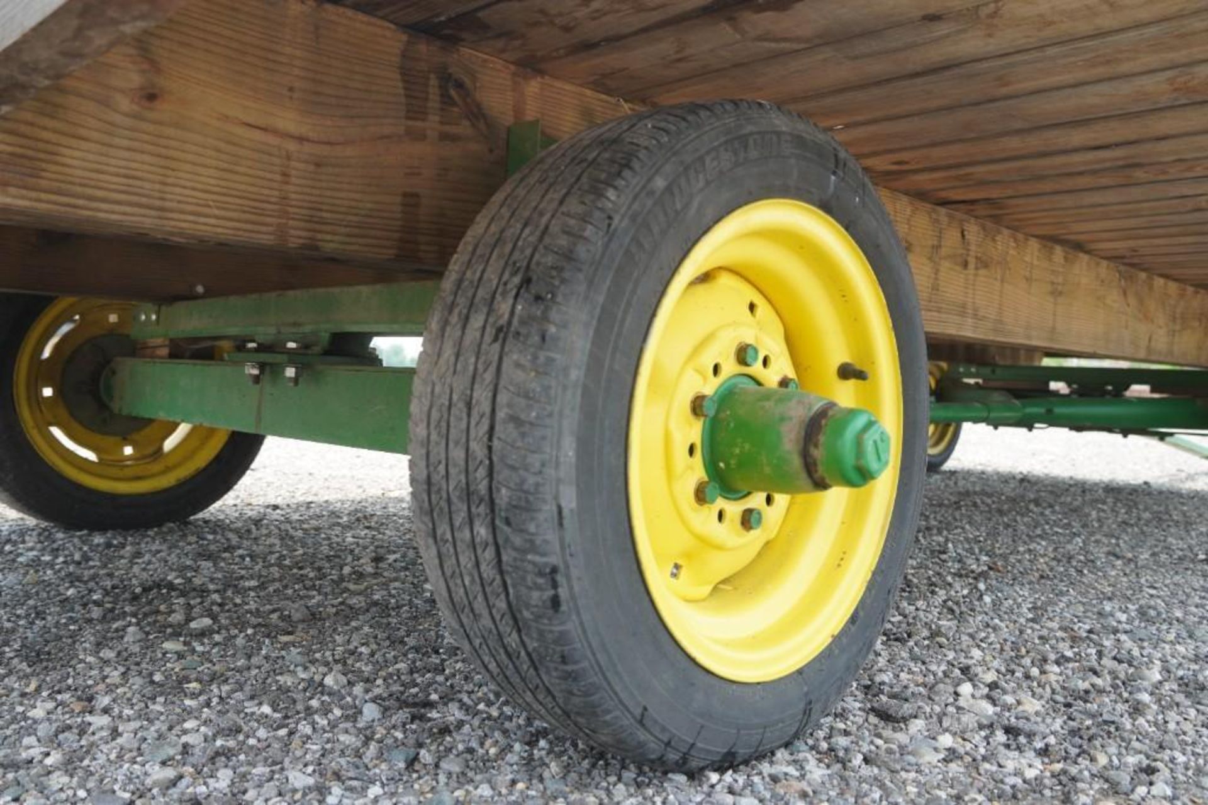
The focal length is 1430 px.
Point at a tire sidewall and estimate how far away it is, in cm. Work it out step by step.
Location: (606, 403)
Endpoints: (694, 751), (742, 118)
Span in pixels = √((742 - 694)² + (751 - 118)²) = 635 px
Physical span ≈ 59.6 cm
Depth = focal length · physical span / span in pixels = 1430 · 59.6 / 635 = 134.2 cm
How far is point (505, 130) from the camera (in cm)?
158.9
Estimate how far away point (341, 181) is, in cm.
147.4
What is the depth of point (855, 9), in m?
1.447
